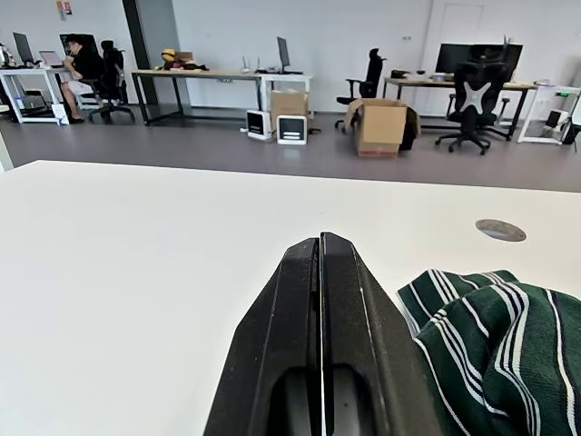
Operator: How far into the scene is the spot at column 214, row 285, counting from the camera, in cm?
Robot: 25.0 centimetres
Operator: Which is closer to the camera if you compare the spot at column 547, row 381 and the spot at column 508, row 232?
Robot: the spot at column 547, row 381
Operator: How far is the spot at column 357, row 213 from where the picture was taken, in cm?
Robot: 37.8 centimetres
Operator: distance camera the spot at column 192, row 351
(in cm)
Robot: 19.4 centimetres
